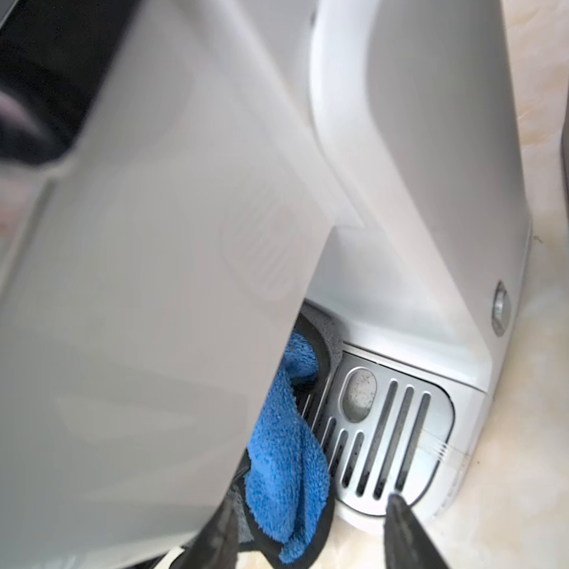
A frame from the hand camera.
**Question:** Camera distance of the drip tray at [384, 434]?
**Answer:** 7.7 inches

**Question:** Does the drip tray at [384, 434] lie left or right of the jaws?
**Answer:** right

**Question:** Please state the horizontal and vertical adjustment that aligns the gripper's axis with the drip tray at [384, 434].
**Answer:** right 1.5 inches, down 2.1 inches

